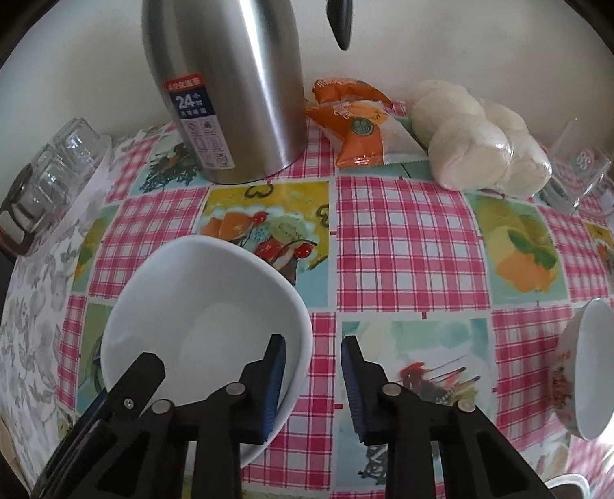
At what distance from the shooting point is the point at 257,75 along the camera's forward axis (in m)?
0.150

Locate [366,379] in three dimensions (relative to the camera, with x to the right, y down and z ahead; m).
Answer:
(0.022, 0.047, 0.080)

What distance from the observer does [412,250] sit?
0.178 m

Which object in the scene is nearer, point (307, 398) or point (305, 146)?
point (307, 398)

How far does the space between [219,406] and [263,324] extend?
9.1 cm

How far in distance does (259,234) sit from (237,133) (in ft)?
0.282

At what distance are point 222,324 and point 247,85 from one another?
17.4 centimetres

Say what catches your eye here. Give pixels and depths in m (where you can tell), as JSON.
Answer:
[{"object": "orange snack packet", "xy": [355, 128], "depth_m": 0.195}, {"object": "clear mug", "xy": [583, 173]}]

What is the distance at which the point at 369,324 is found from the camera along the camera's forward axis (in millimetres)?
155

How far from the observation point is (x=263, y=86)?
6.32 inches

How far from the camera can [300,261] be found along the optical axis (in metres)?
0.182

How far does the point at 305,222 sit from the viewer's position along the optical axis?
199 mm

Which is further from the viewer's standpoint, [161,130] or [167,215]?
[161,130]

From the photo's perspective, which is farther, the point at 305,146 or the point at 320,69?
the point at 320,69

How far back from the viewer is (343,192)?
21.1 cm

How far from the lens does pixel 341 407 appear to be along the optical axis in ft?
0.429

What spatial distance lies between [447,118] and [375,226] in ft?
0.397

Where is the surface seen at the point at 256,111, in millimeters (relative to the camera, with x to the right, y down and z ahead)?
(-40, -110, 174)
